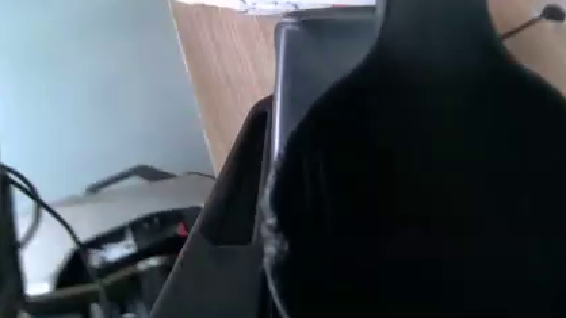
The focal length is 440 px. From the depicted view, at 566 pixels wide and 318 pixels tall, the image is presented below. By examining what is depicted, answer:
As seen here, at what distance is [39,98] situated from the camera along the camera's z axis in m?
1.34

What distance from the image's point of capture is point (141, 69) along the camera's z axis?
1.37m

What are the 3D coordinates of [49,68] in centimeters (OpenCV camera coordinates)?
(-71.2, -28.1, 138.7)

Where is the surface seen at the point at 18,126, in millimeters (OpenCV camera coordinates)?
(-750, -95, 1304)

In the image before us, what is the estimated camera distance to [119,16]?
1.46 meters

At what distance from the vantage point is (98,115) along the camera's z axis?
1308 mm

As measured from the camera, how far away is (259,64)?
45.6cm

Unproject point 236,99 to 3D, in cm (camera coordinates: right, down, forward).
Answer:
(-4.5, -6.0, 43.9)

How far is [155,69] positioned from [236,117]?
1.03 m

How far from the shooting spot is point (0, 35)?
145.6 centimetres

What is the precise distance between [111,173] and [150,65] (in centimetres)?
36.1

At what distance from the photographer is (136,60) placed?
138.7 centimetres

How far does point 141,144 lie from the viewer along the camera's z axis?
126.1 cm

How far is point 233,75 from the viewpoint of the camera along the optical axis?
453 mm

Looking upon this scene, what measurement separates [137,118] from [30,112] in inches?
12.39
